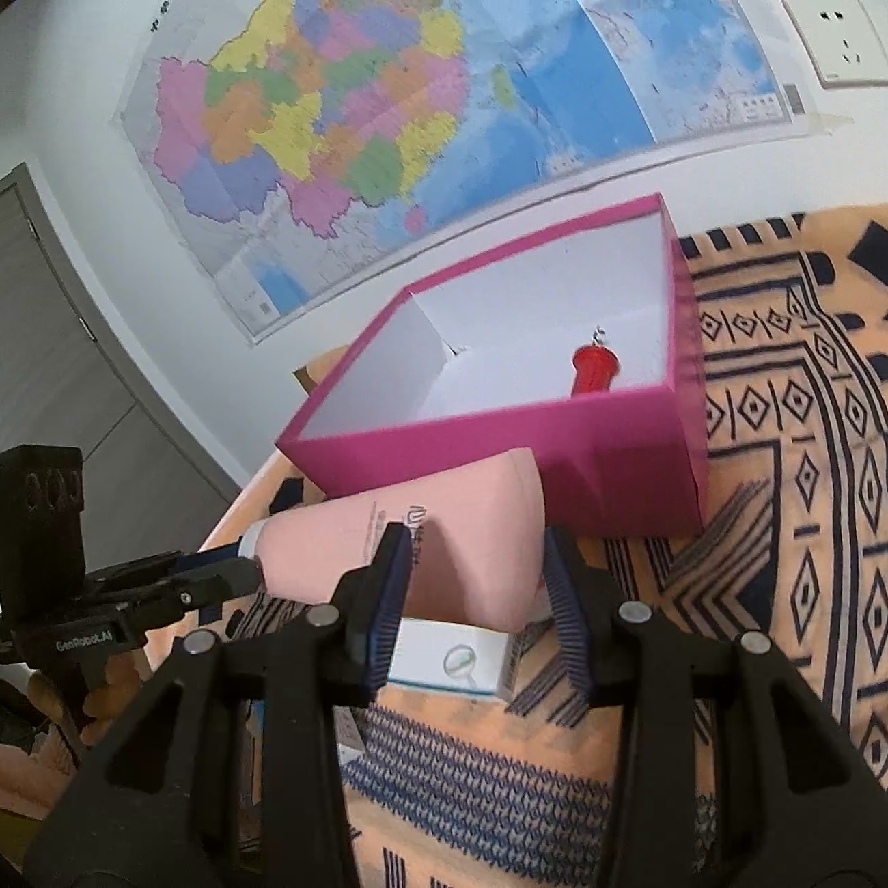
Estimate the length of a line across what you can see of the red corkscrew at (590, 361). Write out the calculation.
True span ≈ 3.4 cm
Opposite edges: (573, 361), (618, 363)
Apparent span = √((618 - 573)² + (363 - 361)²) = 45 px
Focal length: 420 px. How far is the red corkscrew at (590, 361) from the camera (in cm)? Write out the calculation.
Distance = focal length · true span / apparent span = 420 · 3.4 / 45 = 31.7 cm
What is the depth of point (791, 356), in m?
0.239
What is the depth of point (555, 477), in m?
0.200
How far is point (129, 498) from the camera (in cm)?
102.0
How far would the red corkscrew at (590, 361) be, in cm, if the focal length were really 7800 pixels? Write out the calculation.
Distance = focal length · true span / apparent span = 7800 · 3.4 / 45 = 589.3 cm
